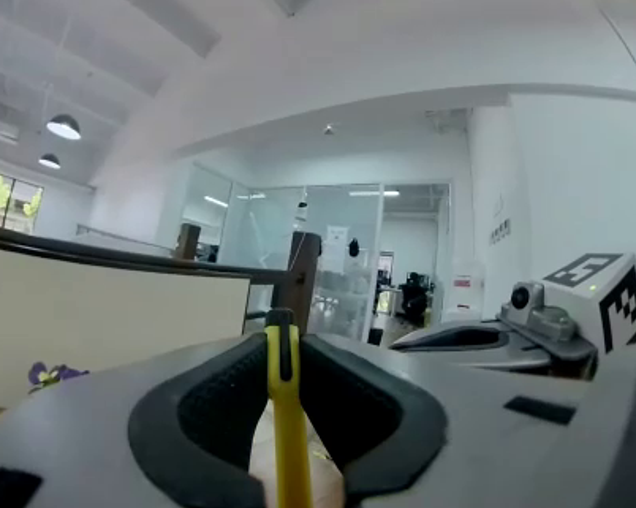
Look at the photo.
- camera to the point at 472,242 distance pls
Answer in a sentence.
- In camera coordinates, the point at 472,242 has a depth of 2.69 metres.
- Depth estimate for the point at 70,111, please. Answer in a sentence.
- The point at 70,111 has a depth from the camera of 2.72 metres.
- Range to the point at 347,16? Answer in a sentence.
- The distance between the lens and the point at 347,16 is 1.46 metres.
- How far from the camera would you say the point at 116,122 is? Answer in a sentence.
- The distance between the lens and the point at 116,122 is 3.38 metres.
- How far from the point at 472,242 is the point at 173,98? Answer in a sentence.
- The distance separating the point at 173,98 and the point at 472,242 is roughly 4.48 metres.
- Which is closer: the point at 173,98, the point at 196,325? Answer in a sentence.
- Between the point at 173,98 and the point at 196,325, the one that comes first in depth is the point at 196,325.
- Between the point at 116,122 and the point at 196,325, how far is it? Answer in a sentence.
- The point at 196,325 and the point at 116,122 are 5.40 metres apart.
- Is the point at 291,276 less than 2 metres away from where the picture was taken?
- Yes.
